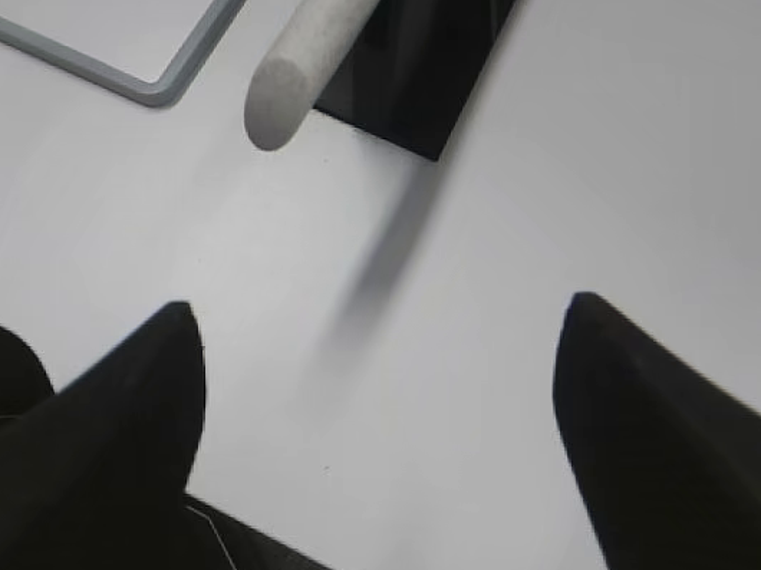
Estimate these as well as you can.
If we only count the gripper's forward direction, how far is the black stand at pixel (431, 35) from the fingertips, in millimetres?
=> 246 mm along the approach axis.
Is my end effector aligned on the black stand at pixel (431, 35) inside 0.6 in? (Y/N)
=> N
